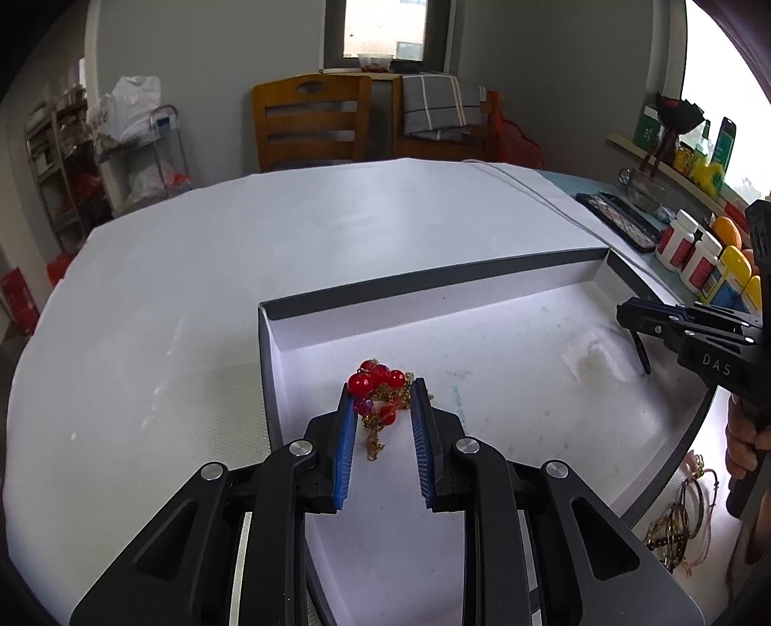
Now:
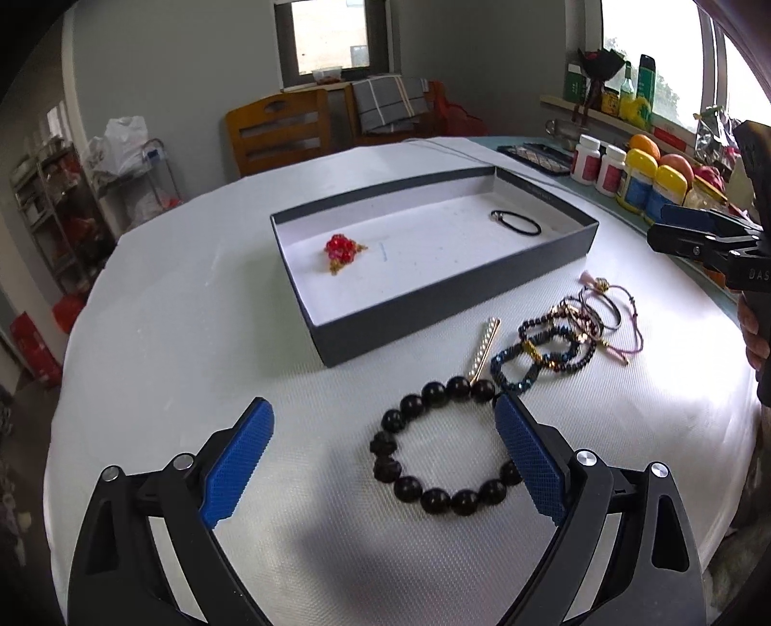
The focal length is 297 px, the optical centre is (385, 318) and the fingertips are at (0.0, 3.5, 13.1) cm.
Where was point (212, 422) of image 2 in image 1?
out of view
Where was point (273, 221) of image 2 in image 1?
[265, 316]
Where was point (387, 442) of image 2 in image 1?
out of view
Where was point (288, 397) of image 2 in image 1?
out of view
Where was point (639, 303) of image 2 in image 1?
[720, 490]
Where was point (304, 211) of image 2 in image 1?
[321, 303]
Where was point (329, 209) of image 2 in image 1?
[365, 301]
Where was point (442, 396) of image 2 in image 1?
out of view
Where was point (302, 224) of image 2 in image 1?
[316, 321]
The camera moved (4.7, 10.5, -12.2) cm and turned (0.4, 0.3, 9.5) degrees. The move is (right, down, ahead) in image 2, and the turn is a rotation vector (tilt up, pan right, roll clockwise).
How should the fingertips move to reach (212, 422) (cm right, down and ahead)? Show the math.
Match in image 1: out of view, so can't triangulate
Depth by eye ≈ 16.3 cm
Right of the camera ≈ -11.4 cm
Down from the camera ≈ 6.8 cm
Offset = (right, down, depth) - fingertips = (-11.4, 6.8, 16.3) - (0.0, 3.5, 13.1) = (-11.4, 3.3, 3.2) cm
Between the fingers? no
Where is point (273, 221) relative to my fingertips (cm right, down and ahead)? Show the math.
Match in image 1: (265, 316)
Lens distortion: too large to triangulate
Depth by eye ≈ 26.1 cm
Right of the camera ≈ -10.7 cm
Down from the camera ≈ -9.3 cm
Offset = (right, down, depth) - fingertips = (-10.7, -9.3, 26.1) - (0.0, 3.5, 13.1) = (-10.7, -12.8, 13.0) cm
Between the fingers? no
